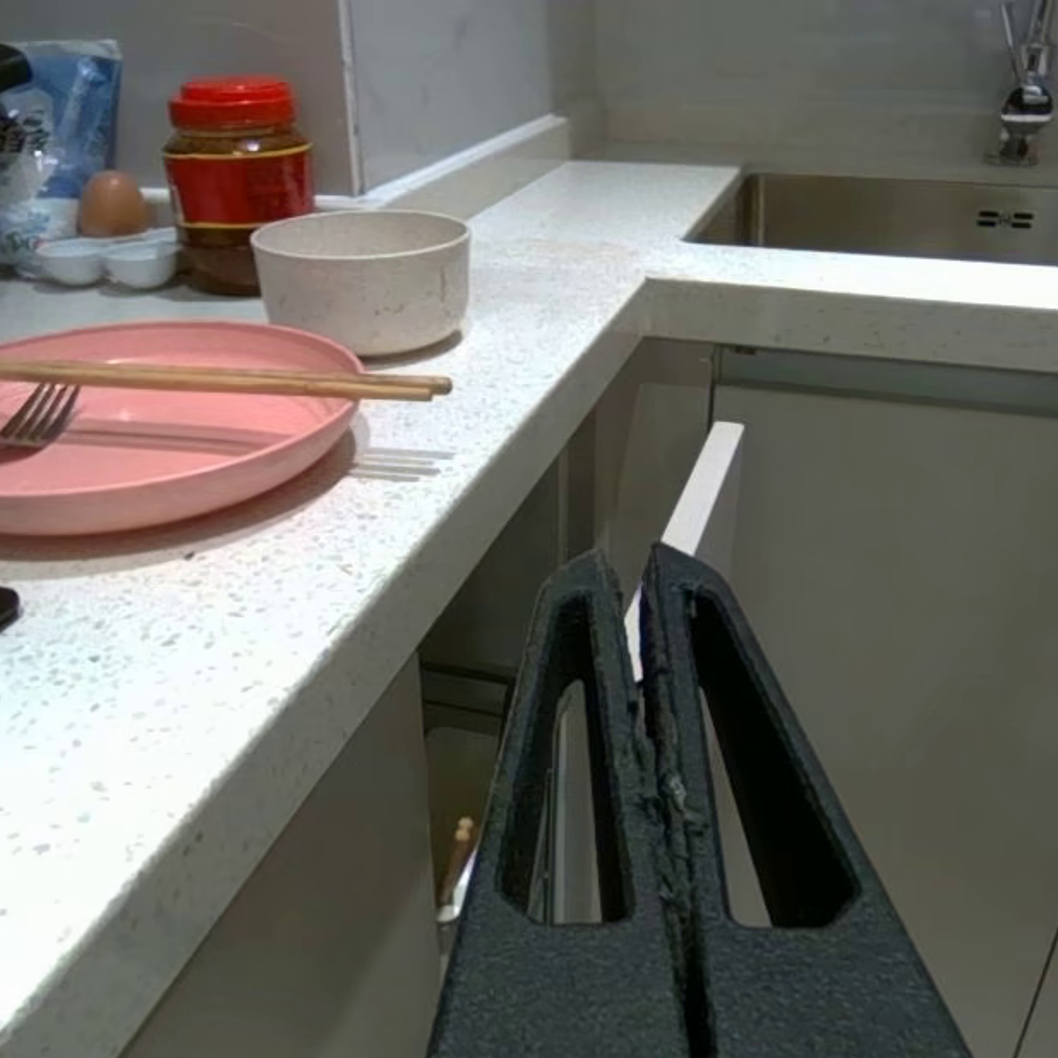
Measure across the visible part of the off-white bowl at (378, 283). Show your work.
True size: about 10.7 cm
Edges: (261, 283), (468, 283)
Size in the image = 468 - 261 = 207 px
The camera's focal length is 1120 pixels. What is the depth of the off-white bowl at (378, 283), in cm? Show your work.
Depth = focal length * true size / size in the image = 1120 * 10.7 / 207 = 57.9 cm
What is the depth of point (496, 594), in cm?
82.1
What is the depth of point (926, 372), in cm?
70.8
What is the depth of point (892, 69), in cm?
115.5
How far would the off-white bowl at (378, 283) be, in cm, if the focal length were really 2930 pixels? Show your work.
Depth = focal length * true size / size in the image = 2930 * 10.7 / 207 = 151.5 cm
